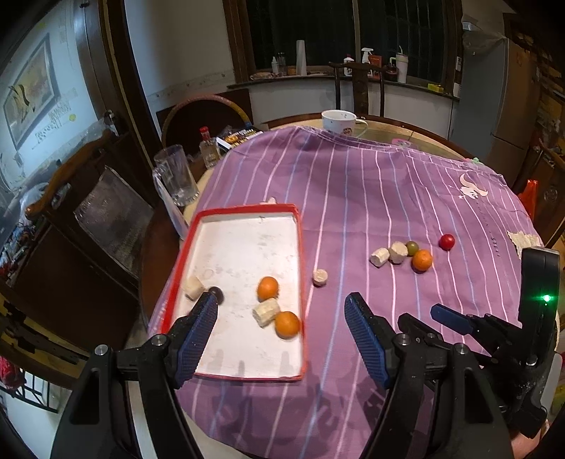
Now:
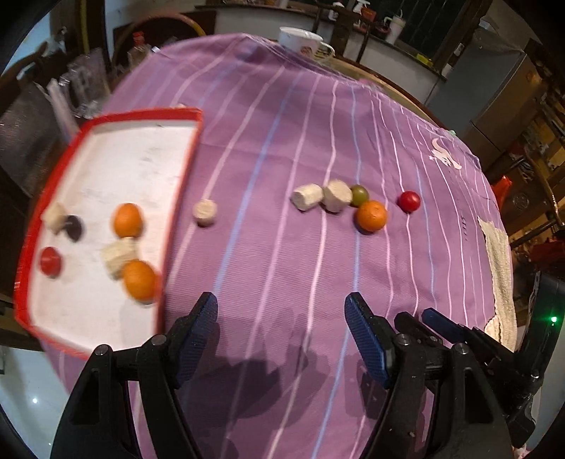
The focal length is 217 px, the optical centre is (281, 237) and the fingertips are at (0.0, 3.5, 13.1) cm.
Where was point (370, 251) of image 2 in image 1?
[425, 284]
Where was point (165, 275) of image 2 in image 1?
[303, 321]
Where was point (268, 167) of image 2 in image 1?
[350, 241]
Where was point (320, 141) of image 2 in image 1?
[379, 213]
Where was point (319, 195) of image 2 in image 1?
[387, 255]
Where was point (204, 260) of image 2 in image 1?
[325, 308]
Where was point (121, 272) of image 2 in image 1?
[269, 322]
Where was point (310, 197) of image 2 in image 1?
[382, 257]
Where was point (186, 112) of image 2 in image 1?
[283, 206]
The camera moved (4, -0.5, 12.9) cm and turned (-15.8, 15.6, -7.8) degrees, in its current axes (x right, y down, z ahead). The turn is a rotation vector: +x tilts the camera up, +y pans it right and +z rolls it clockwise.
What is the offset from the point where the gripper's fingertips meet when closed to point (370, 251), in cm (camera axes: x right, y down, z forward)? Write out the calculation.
Same point in image 1: (425, 284)
Lens distortion: too large to triangulate
Depth ≈ 23.1 cm
Right of the camera ≈ 10.0 cm
Down from the camera ≈ 1.6 cm
Offset = (right, down, depth) - fingertips = (10.0, 1.6, 23.1) - (0.0, 3.5, 13.1) = (10.0, -1.9, 10.0) cm
Is that point where the fingertips would close? no
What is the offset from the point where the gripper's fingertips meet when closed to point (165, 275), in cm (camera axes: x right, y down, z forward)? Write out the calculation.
Same point in image 1: (303, 321)
Lens distortion: too large to triangulate
Depth ≈ 16.6 cm
Right of the camera ≈ -10.0 cm
Down from the camera ≈ 3.3 cm
Offset = (right, down, depth) - fingertips = (-10.0, 3.3, 16.6) - (0.0, 3.5, 13.1) = (-10.0, -0.2, 3.5) cm
Is that point where the fingertips would close? no
